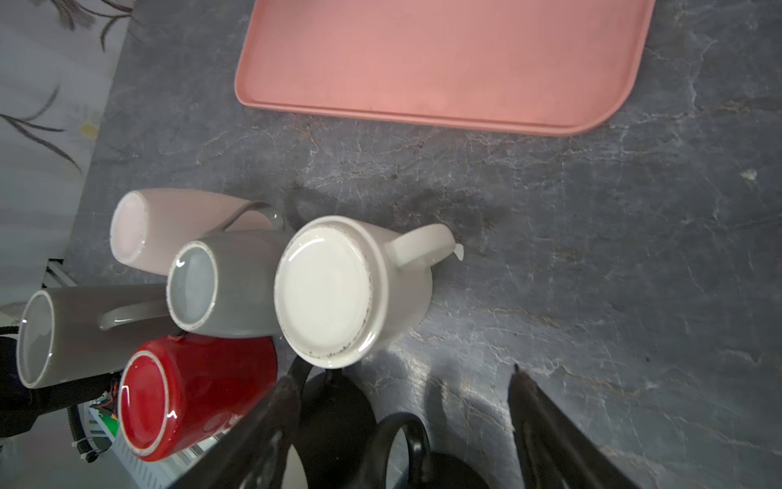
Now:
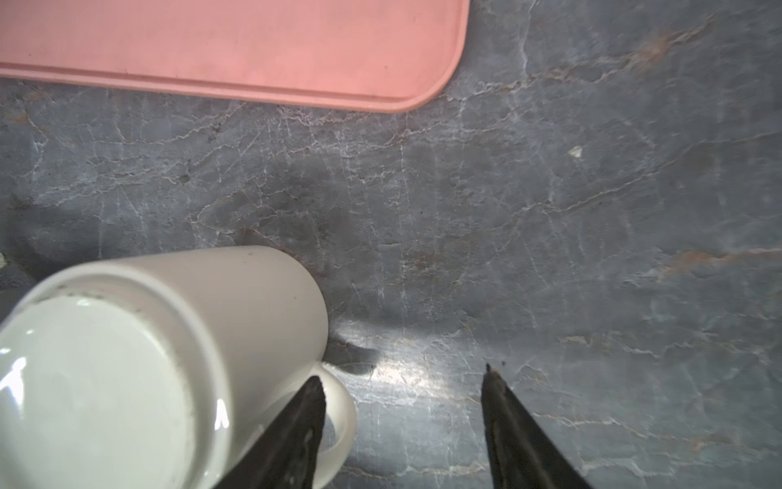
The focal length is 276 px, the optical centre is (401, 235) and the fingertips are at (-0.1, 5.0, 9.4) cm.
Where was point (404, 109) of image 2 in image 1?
[568, 133]
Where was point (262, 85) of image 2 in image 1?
[457, 117]
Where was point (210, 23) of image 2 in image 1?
[428, 78]
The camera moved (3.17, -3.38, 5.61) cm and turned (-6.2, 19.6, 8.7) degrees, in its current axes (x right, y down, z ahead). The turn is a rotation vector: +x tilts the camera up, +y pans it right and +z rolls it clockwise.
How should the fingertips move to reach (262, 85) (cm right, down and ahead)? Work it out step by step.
In image 1: (457, 117)
Lens distortion: small
Corrected for the turn = (457, 117) rotated by (6.2, -19.6, -8.7) degrees = (340, 79)
Disparity in x = 340 − 262 = 78 px
Pixels from centre = 340 − 401 = -61 px
Depth = (focal length × move right − pixels from centre × move ahead) ÷ disparity = (276 × 3.17 − (-61) × 5.61) ÷ 78 = (874.92 − (-342.21)) ÷ 78 = 1217.13 ÷ 78 = 15.6 cm
Right of the camera ≈ -7.9 cm
Down from the camera ≈ -7.9 cm
From the fingertips = (right, down, depth) − fingertips = (-7.9, -7.9, 15.6) − (-0.1, 5.0, 9.4) = (-7.8, -12.9, 6.2) cm
Between the fingers? no
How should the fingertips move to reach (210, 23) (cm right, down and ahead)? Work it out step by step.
In image 1: (428, 78)
Lens distortion: small
Corrected for the turn = (428, 78) rotated by (6.2, -19.6, -8.7) degrees = (301, 33)
Disparity in x = 301 − 210 = 91 px
Pixels from centre = 301 − 401 = -100 px
Depth = (focal length × move right − pixels from centre × move ahead) ÷ disparity = (276 × 3.17 − (-100) × 5.61) ÷ 91 = (874.92 − (-561)) ÷ 91 = 1435.92 ÷ 91 = 15.8 cm
Right of the camera ≈ -11.0 cm
Down from the camera ≈ -11.4 cm
From the fingertips = (right, down, depth) − fingertips = (-11.0, -11.4, 15.8) − (-0.1, 5.0, 9.4) = (-10.9, -16.4, 6.4) cm
Between the fingers? no
